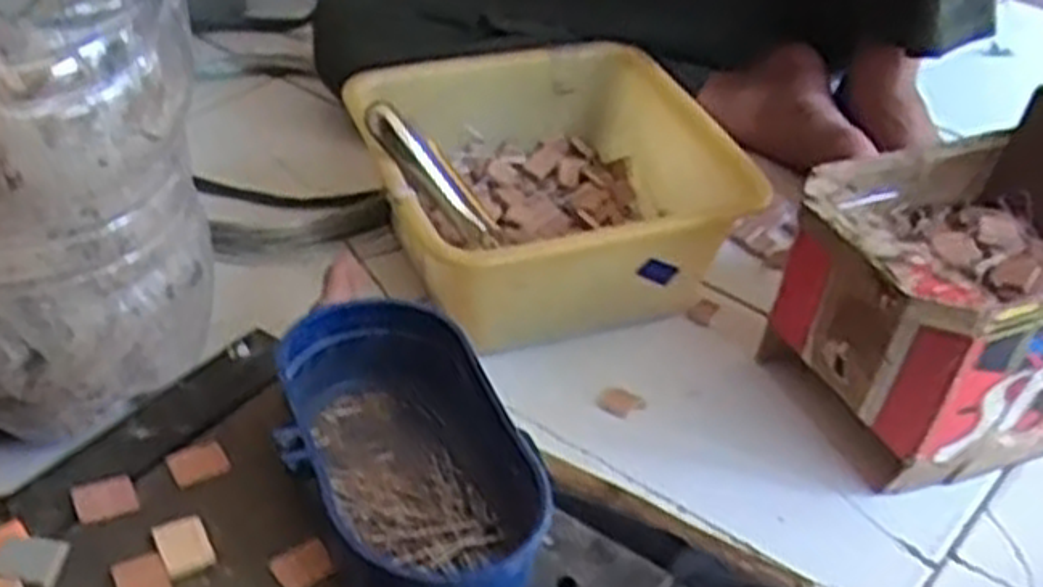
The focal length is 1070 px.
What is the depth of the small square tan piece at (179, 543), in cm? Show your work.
Endpoints: (171, 520), (193, 574)
Real size ≈ 2.3 cm
Apparent size = √((193 - 171)² + (574 - 520)²) = 58 px
Distance from the camera = focal length · real size / apparent size = 1070 · 2.3 / 58 = 42.4 cm
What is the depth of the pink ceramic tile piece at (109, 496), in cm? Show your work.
Endpoints: (74, 508), (135, 491)
Real size ≈ 2.7 cm
Apparent size = √((135 - 74)² + (508 - 491)²) = 63 px
Distance from the camera = focal length · real size / apparent size = 1070 · 2.7 / 63 = 45.9 cm
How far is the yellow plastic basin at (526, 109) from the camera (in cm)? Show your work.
Endpoints: (387, 193), (774, 193)
Real size ≈ 31.0 cm
Apparent size = 774 - 387 = 387 px
Distance from the camera = focal length · real size / apparent size = 1070 · 31.0 / 387 = 85.7 cm
